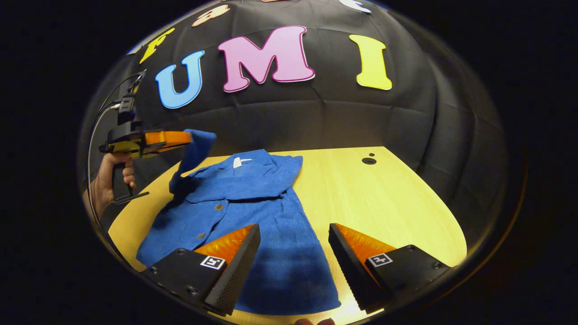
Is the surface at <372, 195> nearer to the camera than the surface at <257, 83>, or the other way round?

surface at <372, 195>

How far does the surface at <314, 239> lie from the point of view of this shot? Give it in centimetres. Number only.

19.9

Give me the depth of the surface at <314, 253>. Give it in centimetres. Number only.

17.4

